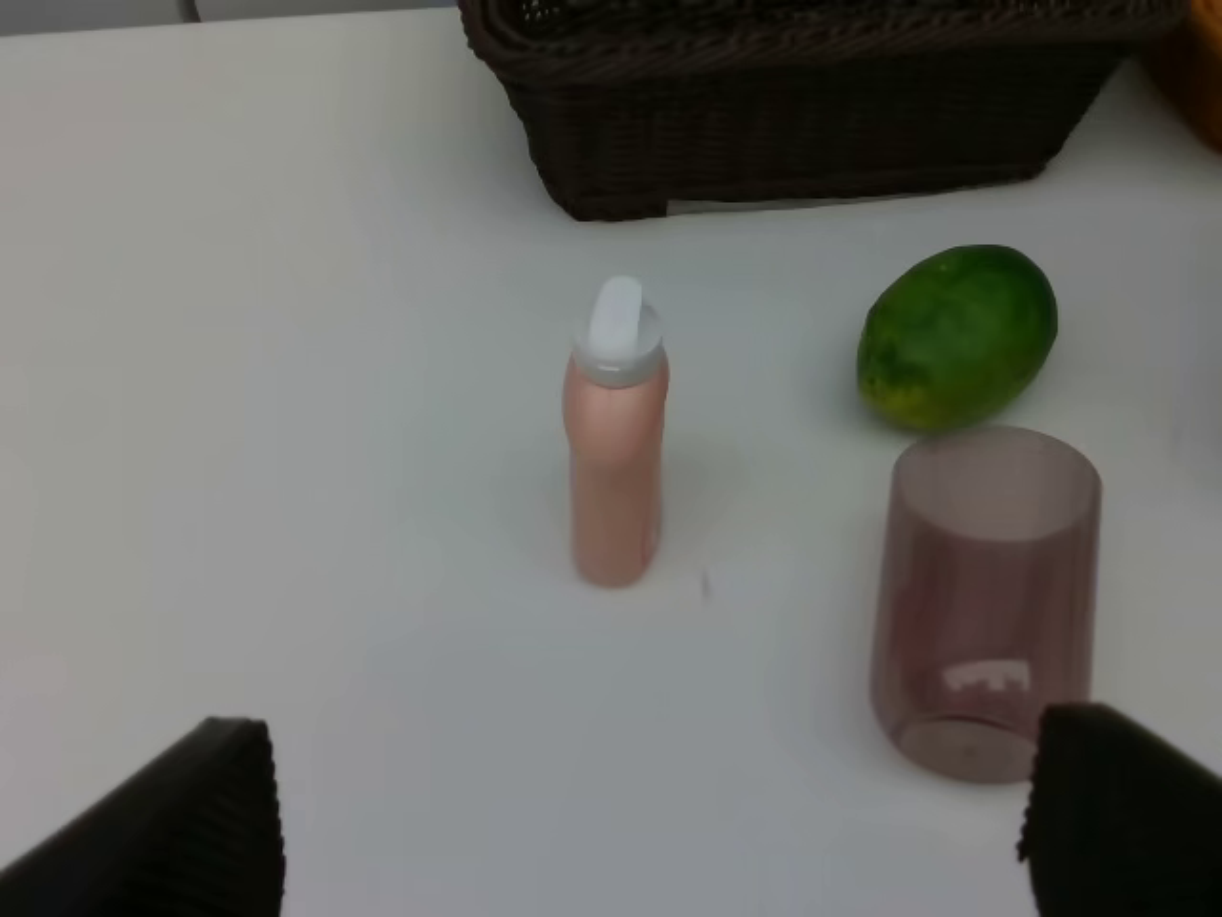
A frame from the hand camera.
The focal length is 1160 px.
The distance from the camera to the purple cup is 33.7 cm.
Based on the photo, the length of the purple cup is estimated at 10.9 cm.
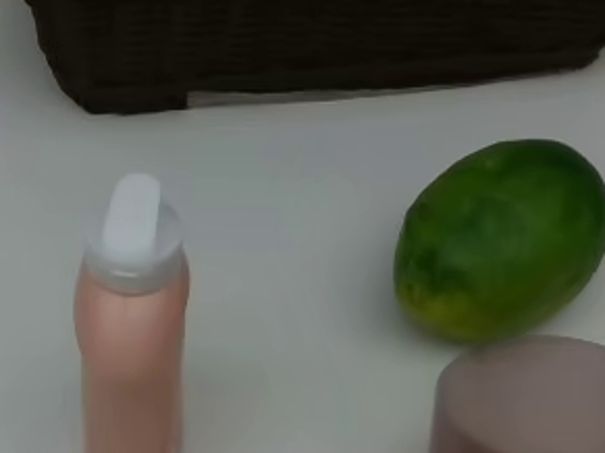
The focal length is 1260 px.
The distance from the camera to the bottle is 35.2 cm.
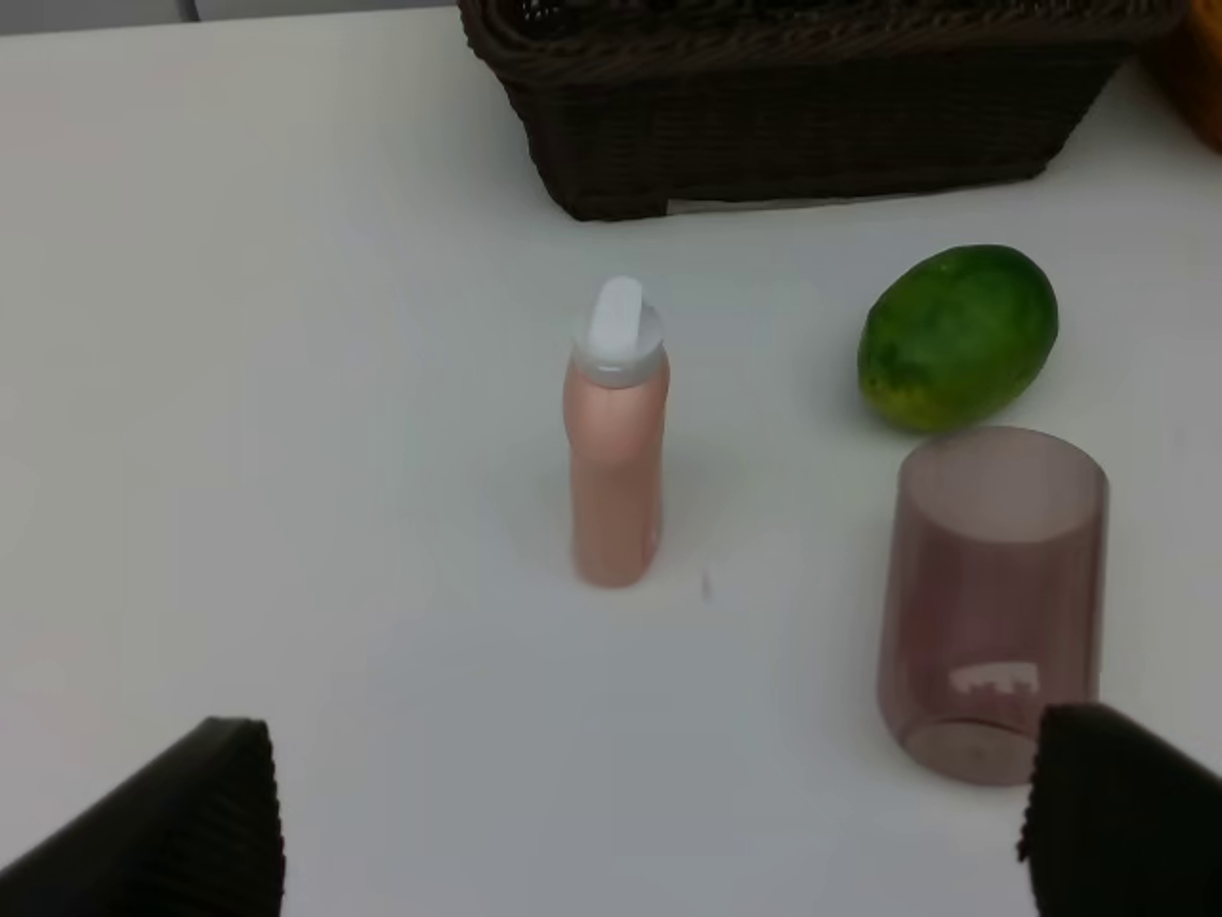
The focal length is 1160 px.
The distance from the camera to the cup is 33.6 cm.
